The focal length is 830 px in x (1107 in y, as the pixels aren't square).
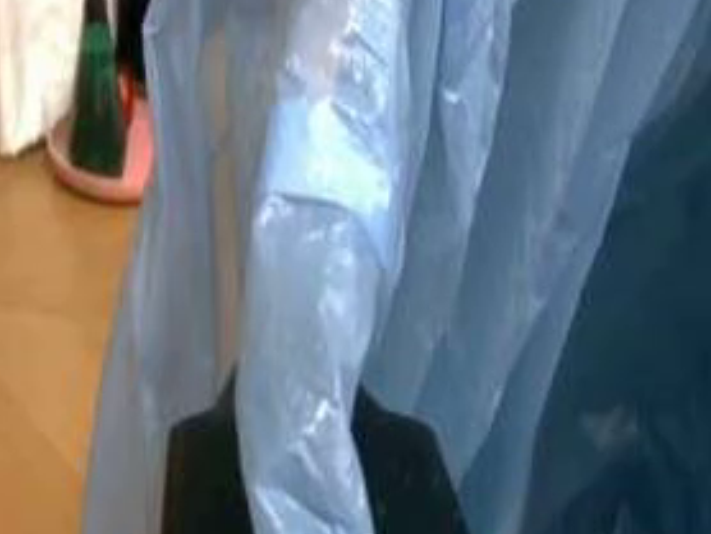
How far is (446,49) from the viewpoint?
5.05 inches

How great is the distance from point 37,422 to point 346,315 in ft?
2.409

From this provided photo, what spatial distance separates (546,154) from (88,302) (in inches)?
31.83

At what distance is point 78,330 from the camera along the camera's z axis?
86.8cm

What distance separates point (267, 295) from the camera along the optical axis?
93mm

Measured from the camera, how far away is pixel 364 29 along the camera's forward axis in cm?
10.1

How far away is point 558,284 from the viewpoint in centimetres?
19.0

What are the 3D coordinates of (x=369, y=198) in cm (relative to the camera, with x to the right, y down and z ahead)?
(0.1, -0.6, 9.7)

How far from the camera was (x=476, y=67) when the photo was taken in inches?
5.24

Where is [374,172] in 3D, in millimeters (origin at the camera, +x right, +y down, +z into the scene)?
(2, -8, 99)

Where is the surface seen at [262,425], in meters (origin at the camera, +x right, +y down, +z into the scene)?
(-0.011, 0.013, 0.093)

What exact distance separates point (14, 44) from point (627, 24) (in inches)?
41.29

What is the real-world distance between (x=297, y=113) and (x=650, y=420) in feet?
0.641

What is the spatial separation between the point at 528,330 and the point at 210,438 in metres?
0.094

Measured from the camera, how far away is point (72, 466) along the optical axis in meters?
0.723

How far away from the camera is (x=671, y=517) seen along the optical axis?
0.269 meters

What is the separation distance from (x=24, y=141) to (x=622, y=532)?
1021 mm

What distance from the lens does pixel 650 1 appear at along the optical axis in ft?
0.564
